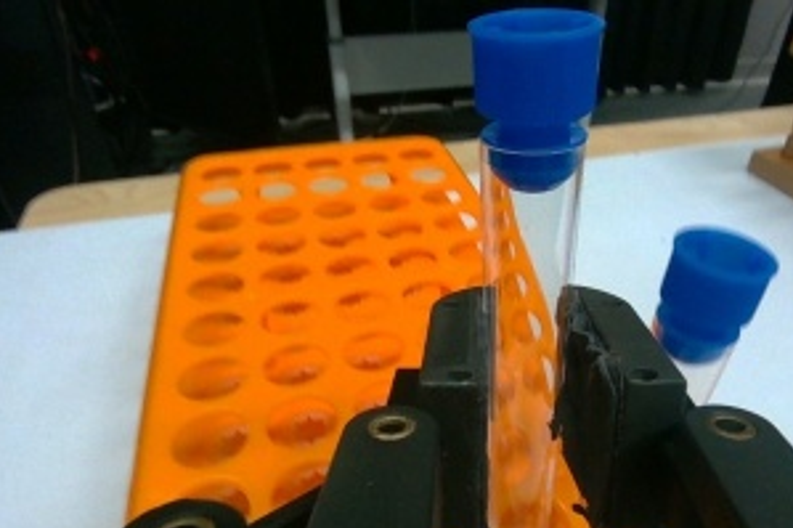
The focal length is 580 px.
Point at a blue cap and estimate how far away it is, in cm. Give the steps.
Pixel: (720, 266)
Endpoints: (666, 273), (750, 318)
Size in the image = sqrt((750 - 666)^2 + (318 - 273)^2) = 95 px
Actual size: about 1.5 cm
Distance = focal length * actual size / size in the image = 580 * 1.5 / 95 = 9.2 cm
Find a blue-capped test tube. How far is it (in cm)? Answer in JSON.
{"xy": [537, 46], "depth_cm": 5.5}
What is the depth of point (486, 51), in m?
0.058
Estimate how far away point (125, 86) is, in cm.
159.3
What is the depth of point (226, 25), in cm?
140.6
